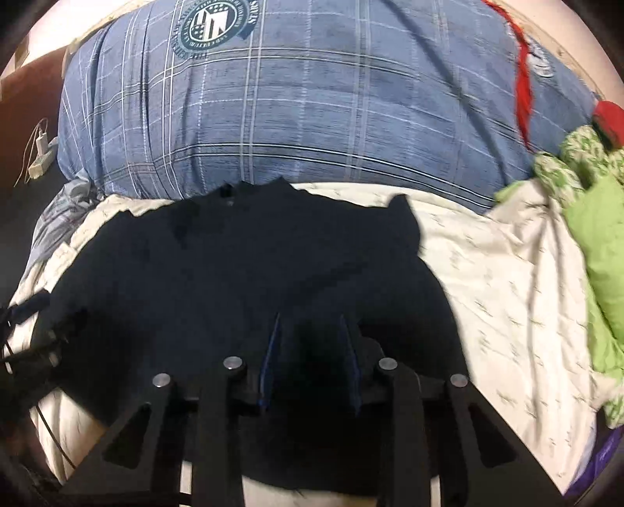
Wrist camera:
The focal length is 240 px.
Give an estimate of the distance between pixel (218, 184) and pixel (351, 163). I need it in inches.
8.4 in

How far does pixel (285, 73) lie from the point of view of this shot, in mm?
270 mm

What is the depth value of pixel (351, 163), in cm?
32.5 cm

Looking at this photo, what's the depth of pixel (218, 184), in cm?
36.3 cm

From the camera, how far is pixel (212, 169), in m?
0.346 m

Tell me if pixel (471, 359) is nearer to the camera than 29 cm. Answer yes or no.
yes

